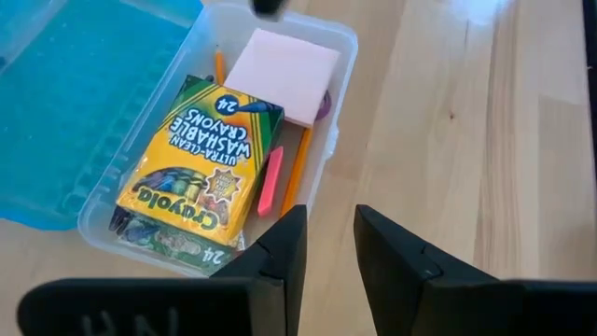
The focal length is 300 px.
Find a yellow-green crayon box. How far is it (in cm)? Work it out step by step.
Position in the image: (189, 187)
Endpoints: (175, 226), (227, 88)
Apparent size = √((227 − 175)² + (226 − 88)²) = 147 px
Real size ≈ 9.4 cm
Depth = focal length × real size ÷ apparent size = 300 × 9.4 ÷ 147 = 19.2 cm
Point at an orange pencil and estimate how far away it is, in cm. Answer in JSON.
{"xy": [293, 187], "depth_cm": 22.3}
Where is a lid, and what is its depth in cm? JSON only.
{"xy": [88, 49], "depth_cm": 26.2}
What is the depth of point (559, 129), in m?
0.265
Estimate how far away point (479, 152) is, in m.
0.250
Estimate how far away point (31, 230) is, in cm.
20.6
